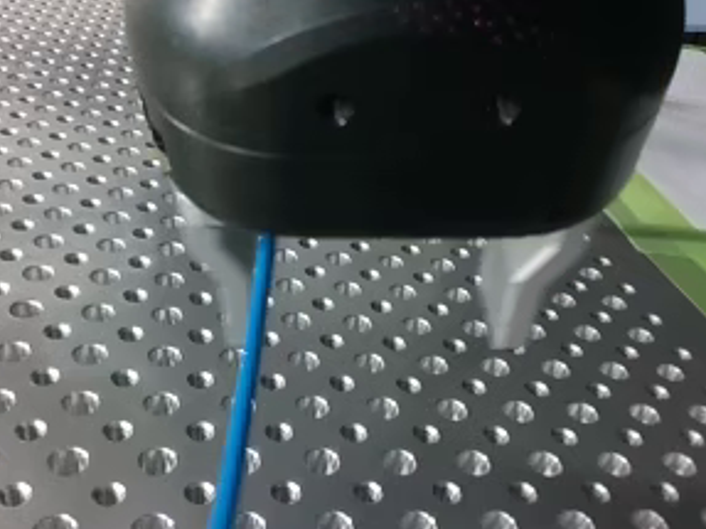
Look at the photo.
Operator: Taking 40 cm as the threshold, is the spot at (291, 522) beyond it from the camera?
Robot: no
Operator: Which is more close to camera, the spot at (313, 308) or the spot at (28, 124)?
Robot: The spot at (313, 308).
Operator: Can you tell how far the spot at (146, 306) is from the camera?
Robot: 22.8 cm, roughly.
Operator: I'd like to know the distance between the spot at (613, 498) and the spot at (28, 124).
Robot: It comes to 27.9 cm.
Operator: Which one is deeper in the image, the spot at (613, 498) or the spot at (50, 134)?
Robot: The spot at (50, 134) is further.
